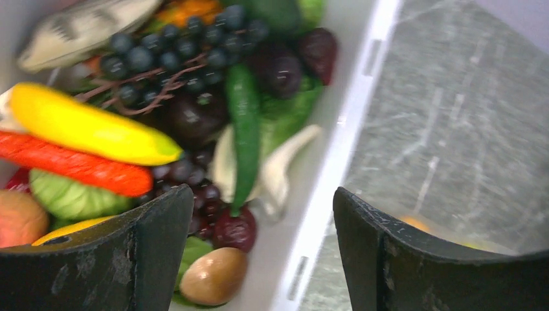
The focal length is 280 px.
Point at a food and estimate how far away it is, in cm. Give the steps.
Pixel: (25, 150)
Edges: (71, 177), (78, 151)
Apparent size = √((78 - 71)² + (177 - 151)²) = 27 px
Physical size ≈ 2.2 cm
Depth = focal length · physical size / apparent size = 280 · 2.2 / 27 = 22.8 cm
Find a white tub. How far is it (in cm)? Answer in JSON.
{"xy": [359, 19], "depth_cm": 28.0}
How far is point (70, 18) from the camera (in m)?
0.236
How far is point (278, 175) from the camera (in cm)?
27.6
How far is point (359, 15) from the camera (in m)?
0.283
